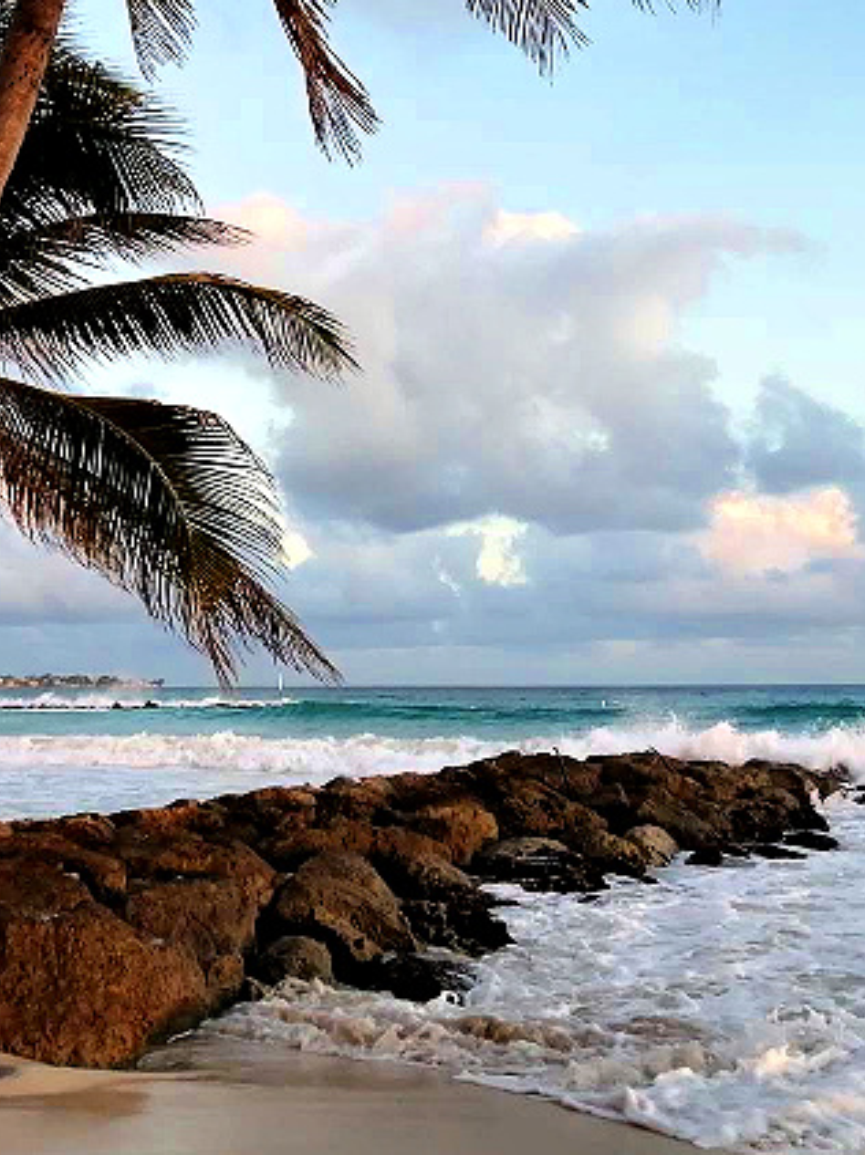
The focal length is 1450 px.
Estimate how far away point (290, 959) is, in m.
6.965
